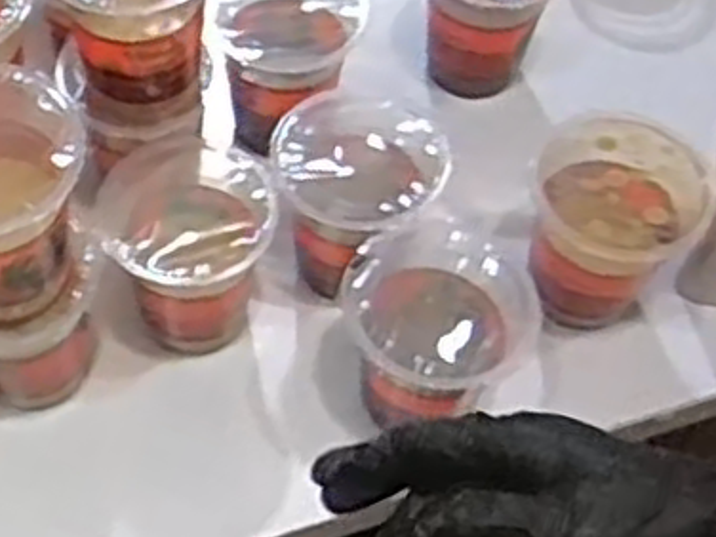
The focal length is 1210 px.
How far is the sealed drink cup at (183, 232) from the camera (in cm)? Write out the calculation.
Endpoints: (187, 134), (187, 355)
True size: about 11.9 cm
Size in the image = 355 - 134 = 221 px
Distance = focal length * true size / size in the image = 1210 * 11.9 / 221 = 65.2 cm
